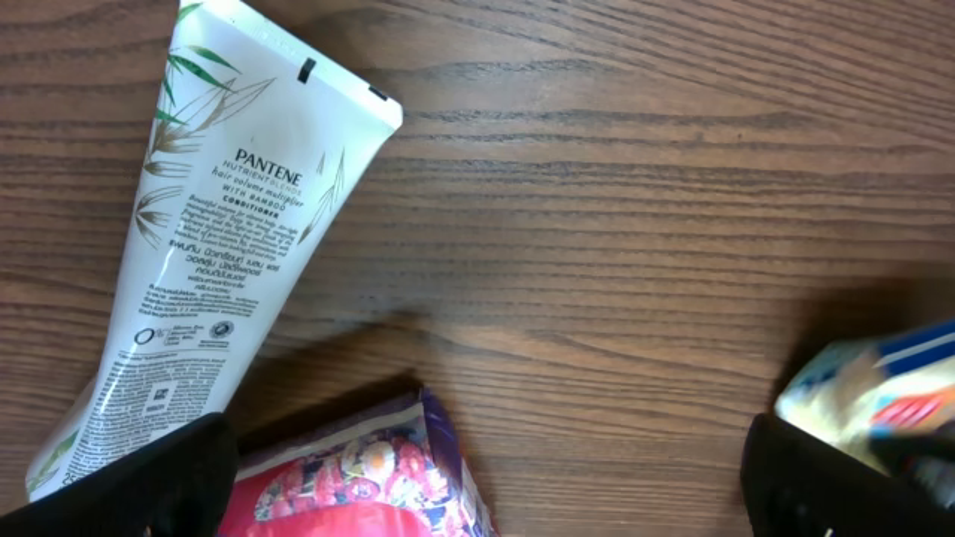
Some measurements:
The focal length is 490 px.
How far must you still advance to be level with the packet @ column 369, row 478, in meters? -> 0.056 m
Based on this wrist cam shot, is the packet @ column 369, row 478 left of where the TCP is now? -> yep
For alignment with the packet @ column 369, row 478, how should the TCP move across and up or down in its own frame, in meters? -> left by 0.040 m, down by 0.076 m
